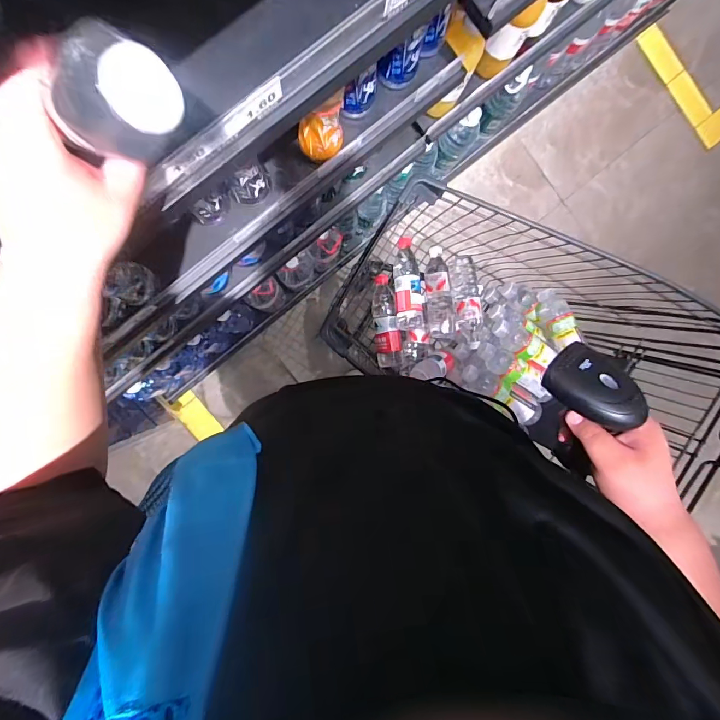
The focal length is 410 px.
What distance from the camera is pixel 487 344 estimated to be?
3.179 ft

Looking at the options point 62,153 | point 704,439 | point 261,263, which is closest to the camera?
point 62,153

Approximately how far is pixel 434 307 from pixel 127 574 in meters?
0.894

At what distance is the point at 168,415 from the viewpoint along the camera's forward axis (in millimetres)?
1322

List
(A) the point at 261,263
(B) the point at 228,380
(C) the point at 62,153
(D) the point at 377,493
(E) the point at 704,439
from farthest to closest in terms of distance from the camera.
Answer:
1. (B) the point at 228,380
2. (A) the point at 261,263
3. (E) the point at 704,439
4. (D) the point at 377,493
5. (C) the point at 62,153

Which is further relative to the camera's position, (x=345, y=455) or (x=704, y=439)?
(x=704, y=439)

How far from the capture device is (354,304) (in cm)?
105.7

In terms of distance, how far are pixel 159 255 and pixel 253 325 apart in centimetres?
63.6

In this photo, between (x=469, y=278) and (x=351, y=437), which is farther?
(x=469, y=278)

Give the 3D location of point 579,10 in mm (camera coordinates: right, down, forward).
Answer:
(525, -834, 968)

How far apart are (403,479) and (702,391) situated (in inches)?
26.67

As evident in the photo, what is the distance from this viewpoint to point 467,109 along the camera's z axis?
0.985 m

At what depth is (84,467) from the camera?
0.337 m

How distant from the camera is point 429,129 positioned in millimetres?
948

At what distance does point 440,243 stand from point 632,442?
743 mm

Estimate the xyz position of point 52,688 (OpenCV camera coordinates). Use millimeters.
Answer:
(-119, 127, 157)

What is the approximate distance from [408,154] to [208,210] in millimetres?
570

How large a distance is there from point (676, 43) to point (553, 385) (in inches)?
83.01

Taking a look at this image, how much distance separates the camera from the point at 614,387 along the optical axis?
1.209ft

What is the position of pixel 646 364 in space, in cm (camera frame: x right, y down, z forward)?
(61.4, 0.9, 86.8)

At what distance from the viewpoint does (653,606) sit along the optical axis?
243 millimetres

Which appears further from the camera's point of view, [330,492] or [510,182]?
[510,182]

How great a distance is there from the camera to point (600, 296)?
89.3cm
